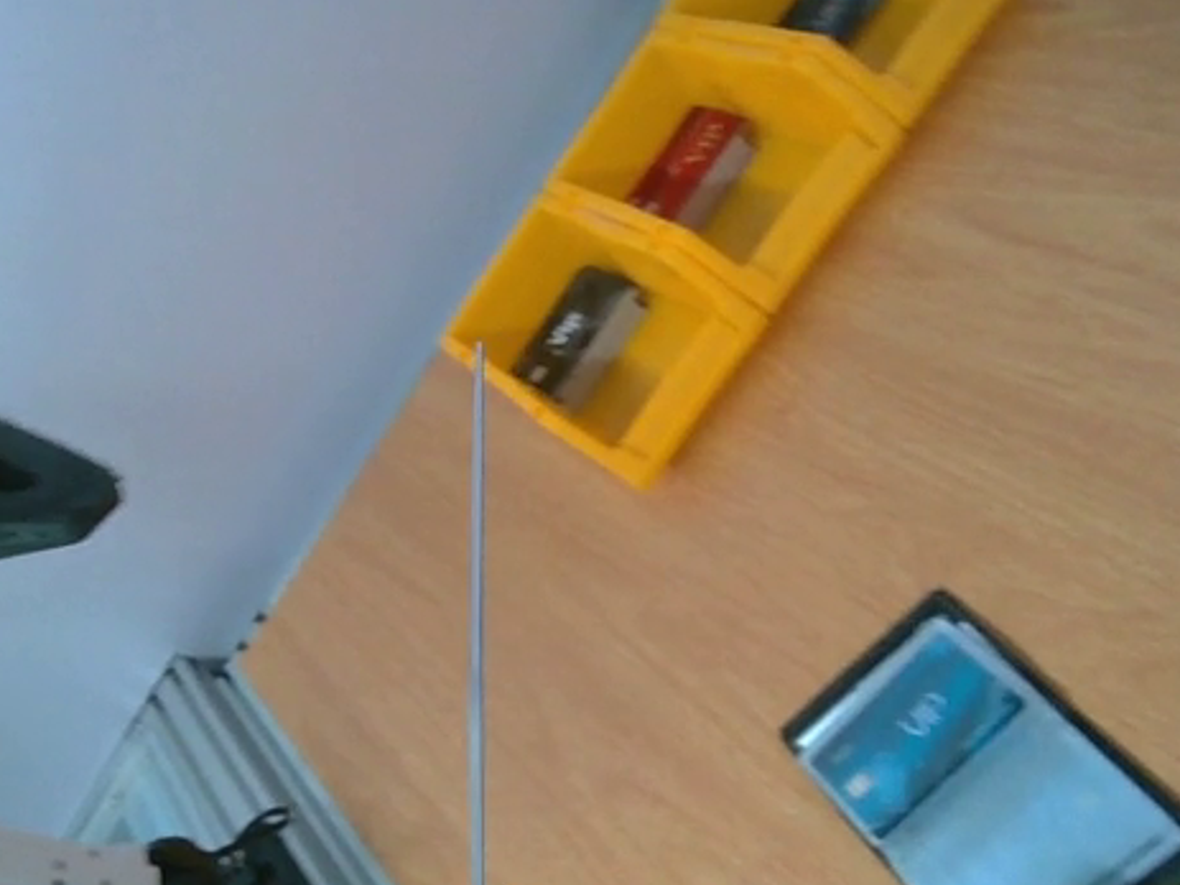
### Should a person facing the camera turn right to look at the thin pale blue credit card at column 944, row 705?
No.

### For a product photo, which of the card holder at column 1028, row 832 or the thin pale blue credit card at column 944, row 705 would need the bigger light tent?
The card holder.

